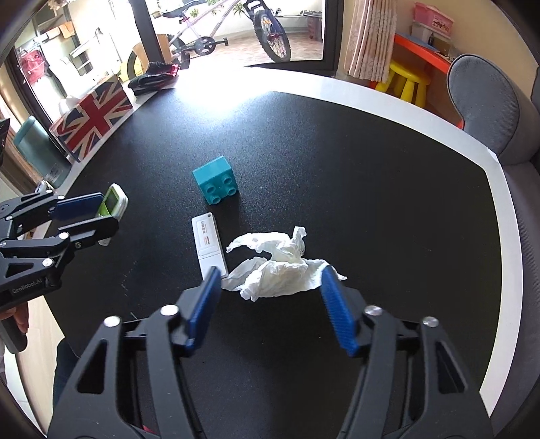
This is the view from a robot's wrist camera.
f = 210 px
**Does the block near (214, 177) have a width smaller than 40 millimetres?**
Yes.

**In the image, going from the block near (214, 177) to the tissue, is the direction up or down?**
down

